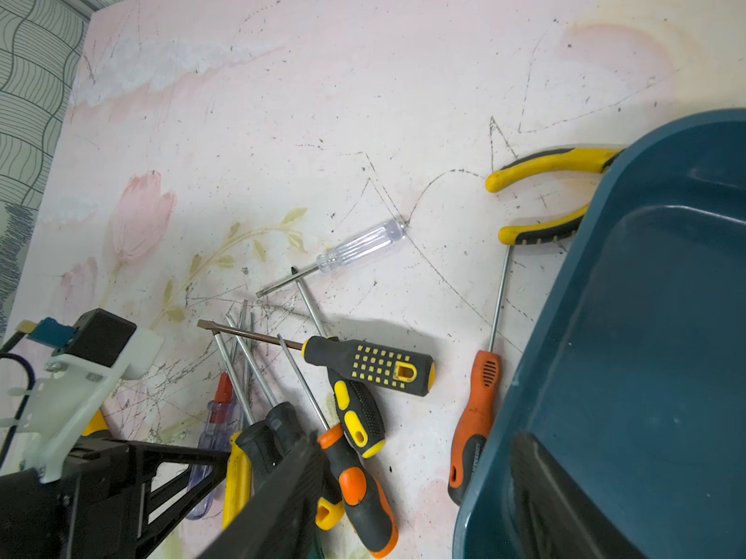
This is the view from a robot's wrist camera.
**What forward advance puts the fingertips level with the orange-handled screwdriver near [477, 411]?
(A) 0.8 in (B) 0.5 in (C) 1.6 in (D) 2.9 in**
(D) 2.9 in

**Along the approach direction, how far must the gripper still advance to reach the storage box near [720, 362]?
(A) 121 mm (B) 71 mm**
(B) 71 mm

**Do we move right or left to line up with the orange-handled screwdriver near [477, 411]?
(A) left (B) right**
(B) right

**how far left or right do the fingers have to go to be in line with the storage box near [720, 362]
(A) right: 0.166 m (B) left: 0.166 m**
(A) right: 0.166 m

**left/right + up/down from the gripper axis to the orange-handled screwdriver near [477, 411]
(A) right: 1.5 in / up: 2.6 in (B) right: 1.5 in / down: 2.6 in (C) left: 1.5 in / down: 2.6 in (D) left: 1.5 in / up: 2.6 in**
(B) right: 1.5 in / down: 2.6 in

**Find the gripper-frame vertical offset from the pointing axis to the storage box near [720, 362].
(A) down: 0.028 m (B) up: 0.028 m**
(A) down: 0.028 m

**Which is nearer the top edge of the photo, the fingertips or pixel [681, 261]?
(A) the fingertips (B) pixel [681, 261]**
(B) pixel [681, 261]

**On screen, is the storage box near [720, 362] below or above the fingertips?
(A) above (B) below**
(A) above

